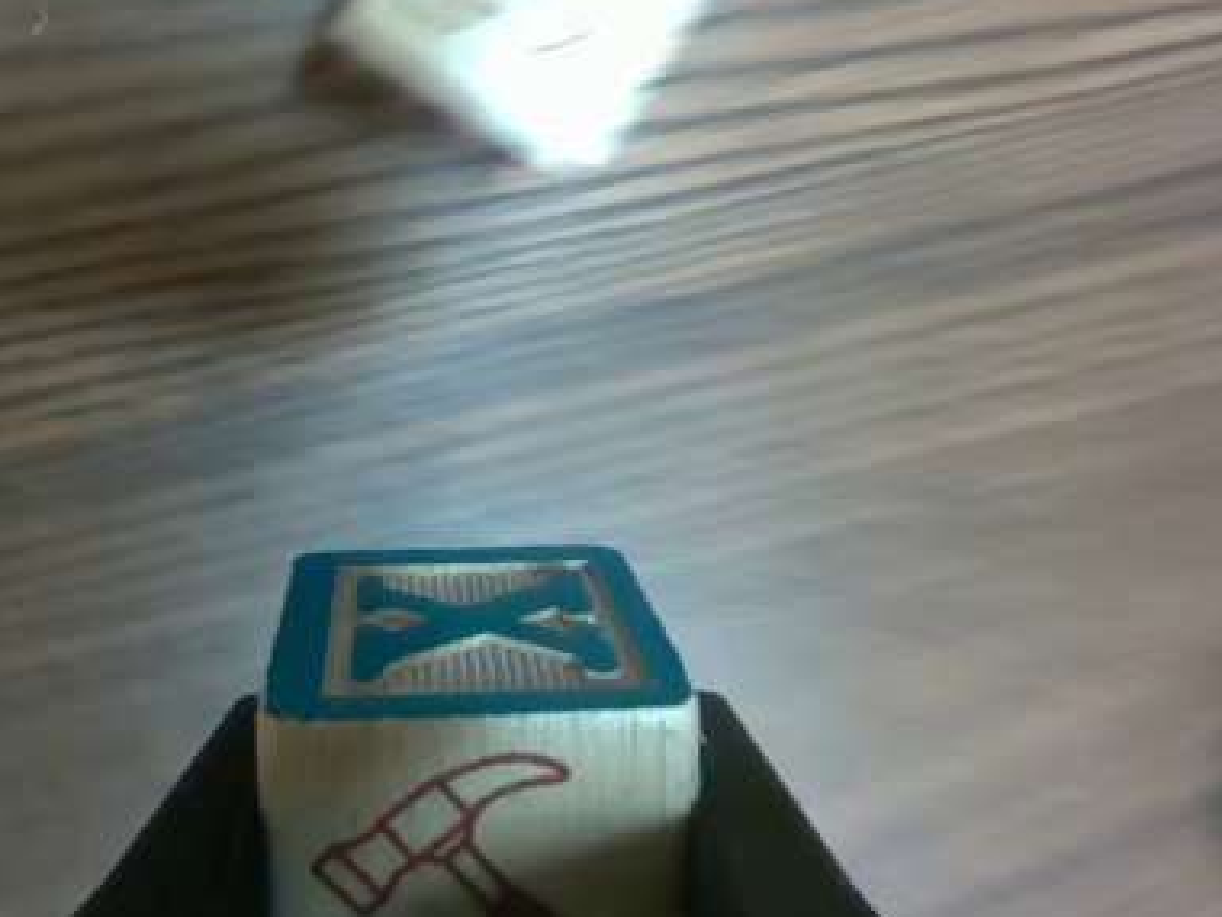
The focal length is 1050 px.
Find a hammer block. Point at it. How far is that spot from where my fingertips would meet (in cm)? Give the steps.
Where the fingertips would meet: at (452, 755), depth ≈ 9.5 cm
Hammer block: at (477, 703), depth ≈ 7.3 cm
Ahead = object depth − fingertip depth = 7.3 − 9.5 = -2.2 cm
Right of the fingertips ≈ 0.2 cm
Down from the fingertips ≈ -1.2 cm
Total distance = √(ahead² + right² + down²) = √((-2.2)² + 0.2² + (-1.2)²) = 2.5 cm
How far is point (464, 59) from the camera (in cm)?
10.3
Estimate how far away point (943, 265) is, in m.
0.15
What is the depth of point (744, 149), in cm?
14.1
